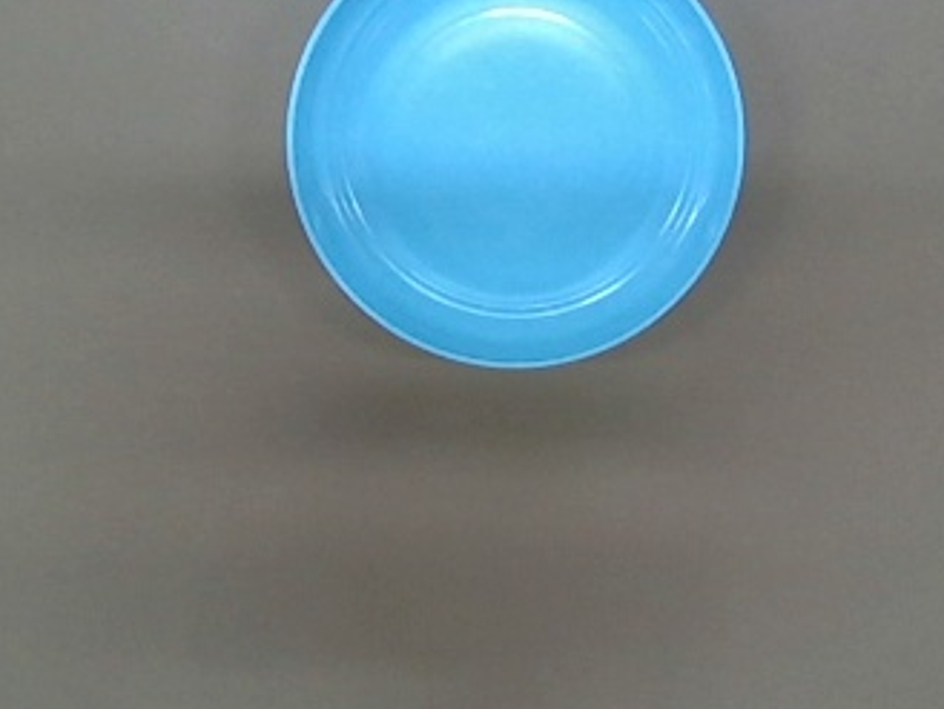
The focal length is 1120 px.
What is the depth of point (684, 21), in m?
0.47
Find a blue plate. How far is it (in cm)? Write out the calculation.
Position in the image: (517, 124)
Edges: (288, 139), (741, 139)
Size in the image = 741 − 288 = 453 px
Physical size ≈ 19.6 cm
Depth = focal length × physical size / size in the image = 1120 × 19.6 / 453 = 48.5 cm
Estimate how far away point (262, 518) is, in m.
0.56
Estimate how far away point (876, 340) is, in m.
0.53
